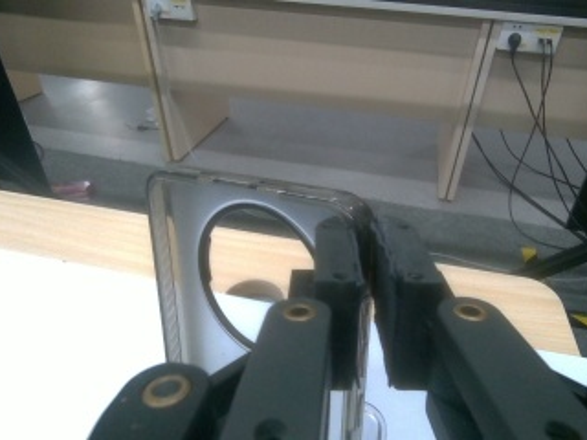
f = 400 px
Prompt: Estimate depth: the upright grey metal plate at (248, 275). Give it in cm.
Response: About 34.6 centimetres

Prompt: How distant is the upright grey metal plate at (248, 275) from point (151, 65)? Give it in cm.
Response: About 146.8 centimetres

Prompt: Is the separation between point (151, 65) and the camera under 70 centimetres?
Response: No

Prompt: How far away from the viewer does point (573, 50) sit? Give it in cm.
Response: About 112.6 centimetres

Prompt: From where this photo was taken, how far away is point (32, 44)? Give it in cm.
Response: About 167.6 centimetres

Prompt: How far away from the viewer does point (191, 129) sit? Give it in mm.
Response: About 1845 millimetres

